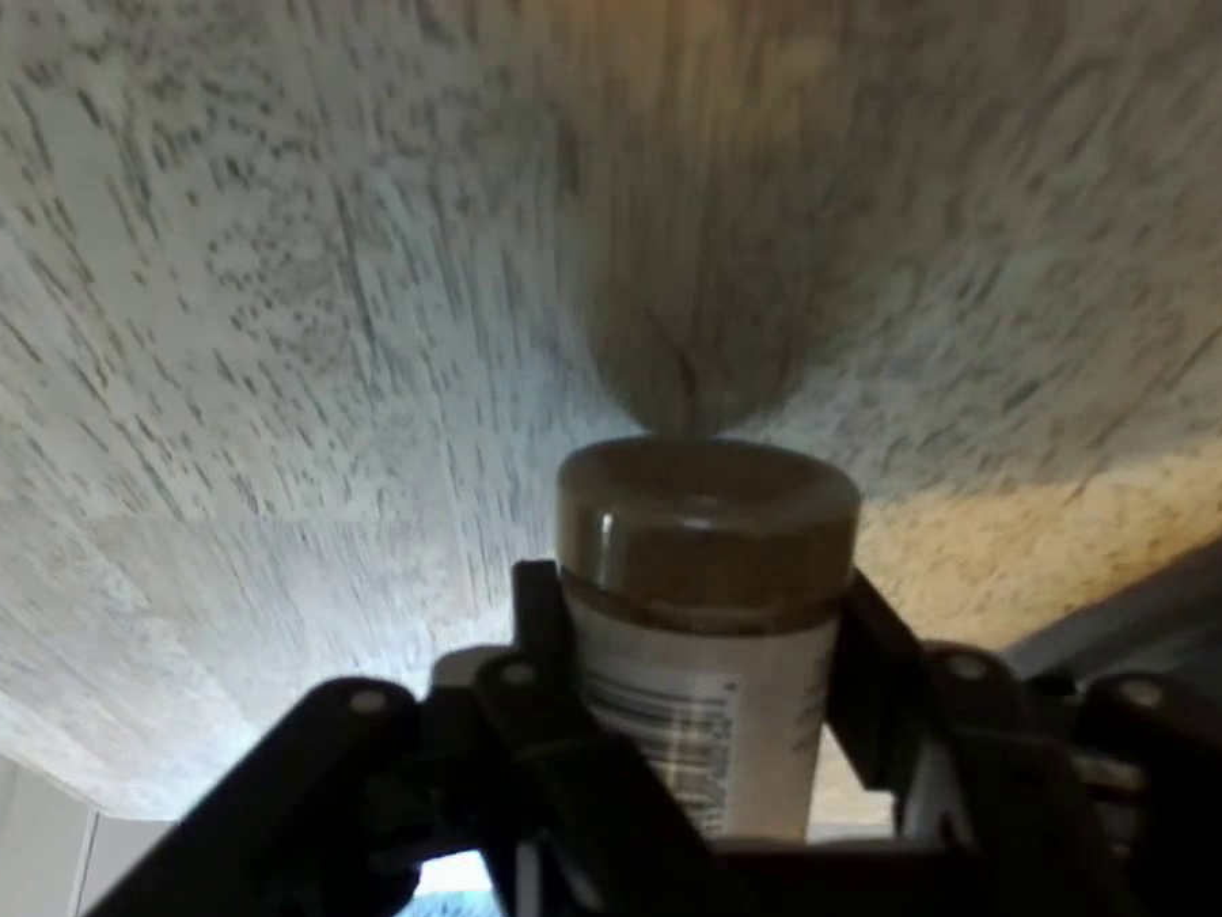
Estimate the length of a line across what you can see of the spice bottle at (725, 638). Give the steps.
Physical size ≈ 3.6 cm
Endpoints: (572, 618), (829, 653)
Apparent size = √((829 - 572)² + (653 - 618)²) = 259 px
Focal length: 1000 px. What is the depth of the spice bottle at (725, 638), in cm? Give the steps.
Depth = focal length × physical size / apparent size = 1000 × 3.6 / 259 = 13.9 cm
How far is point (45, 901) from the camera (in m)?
1.390
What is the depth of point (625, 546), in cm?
13.2
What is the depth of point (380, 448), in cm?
17.6
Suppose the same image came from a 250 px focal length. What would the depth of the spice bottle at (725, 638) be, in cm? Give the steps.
Depth = focal length × physical size / apparent size = 250 × 3.6 / 259 = 3.5 cm
